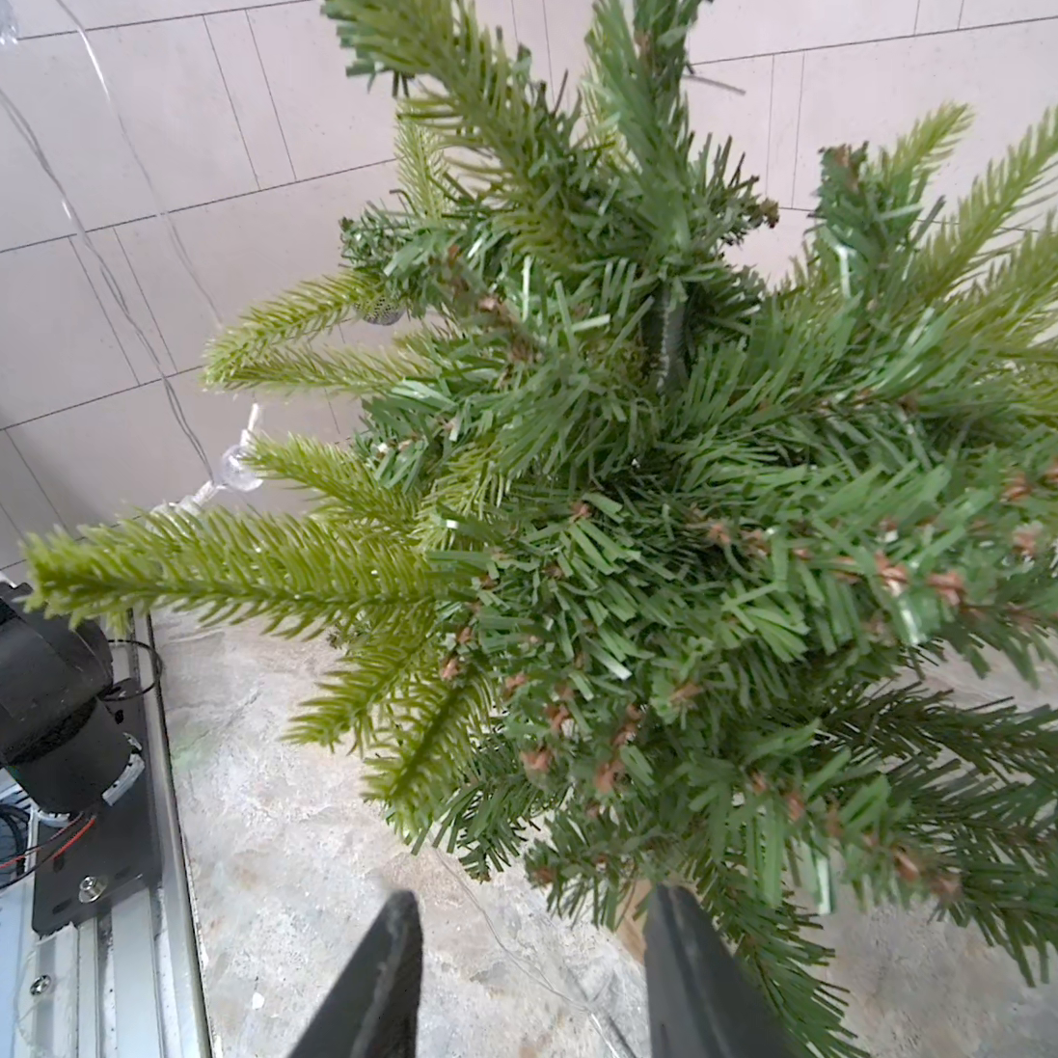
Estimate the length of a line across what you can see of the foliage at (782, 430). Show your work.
Real size ≈ 21.5 cm
Opposite edges: (564, 911), (925, 117)
Apparent size = √((925 − 564)² + (911 − 117)²) = 872 px
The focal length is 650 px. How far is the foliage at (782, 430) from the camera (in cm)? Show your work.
Distance = focal length × real size / apparent size = 650 × 21.5 / 872 = 16.0 cm
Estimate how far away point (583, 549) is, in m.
0.14
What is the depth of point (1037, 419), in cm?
17.3
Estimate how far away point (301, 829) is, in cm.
42.5
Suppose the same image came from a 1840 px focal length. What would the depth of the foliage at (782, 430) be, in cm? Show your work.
Distance = focal length × real size / apparent size = 1840 × 21.5 / 872 = 45.4 cm
